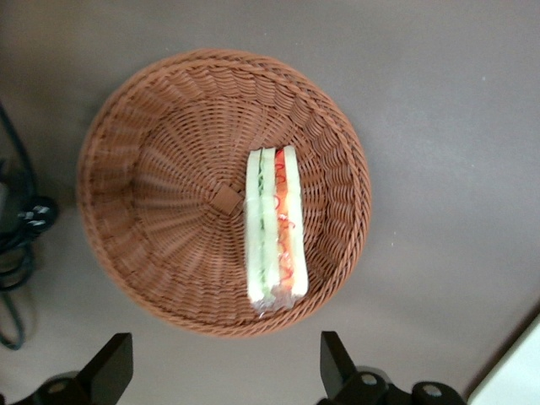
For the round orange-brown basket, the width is 28.4 centimetres.
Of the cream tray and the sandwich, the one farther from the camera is the cream tray.
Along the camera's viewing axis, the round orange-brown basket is 36.4 centimetres out.
